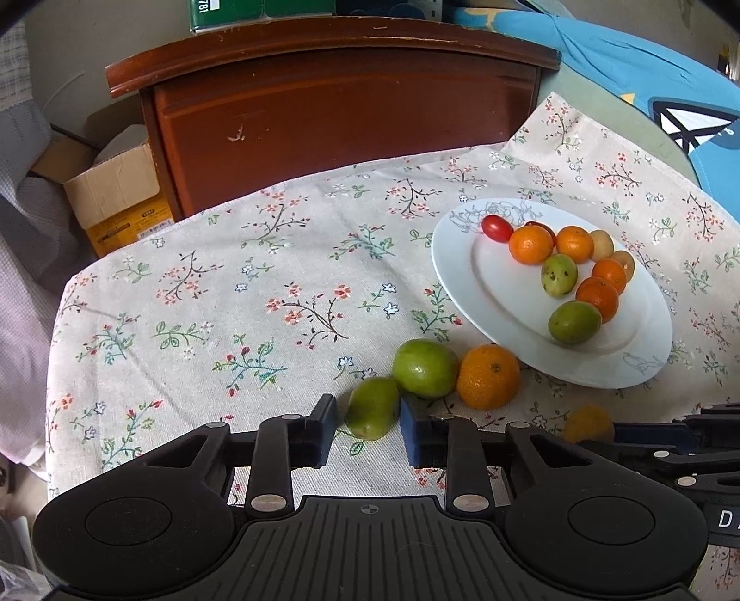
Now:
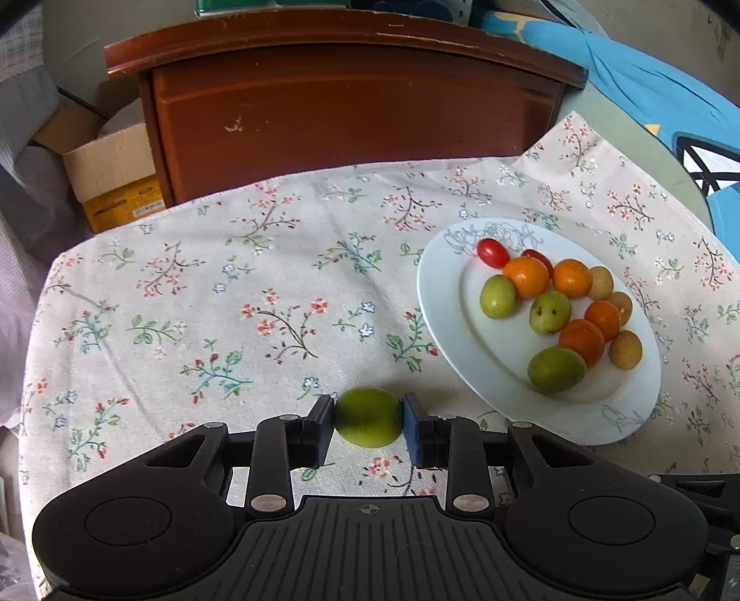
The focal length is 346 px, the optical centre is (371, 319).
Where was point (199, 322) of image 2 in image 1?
[225, 320]
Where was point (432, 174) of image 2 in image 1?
[427, 167]
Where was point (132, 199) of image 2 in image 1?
[135, 222]
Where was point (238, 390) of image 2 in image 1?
[274, 378]
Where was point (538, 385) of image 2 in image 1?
[560, 339]
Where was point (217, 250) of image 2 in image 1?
[233, 254]
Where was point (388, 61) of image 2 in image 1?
[375, 62]
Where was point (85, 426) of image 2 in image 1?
[117, 434]
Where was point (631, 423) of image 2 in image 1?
[652, 366]
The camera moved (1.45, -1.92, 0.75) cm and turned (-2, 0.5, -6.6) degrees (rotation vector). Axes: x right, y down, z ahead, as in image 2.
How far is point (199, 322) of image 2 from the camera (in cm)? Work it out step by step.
In image 1: (225, 320)
Lens distortion: too large to triangulate
Depth by eye ≈ 20.0 cm
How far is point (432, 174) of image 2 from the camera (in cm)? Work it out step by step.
In image 1: (427, 167)
Lens distortion: too large to triangulate
Depth by eye ≈ 34.2 cm
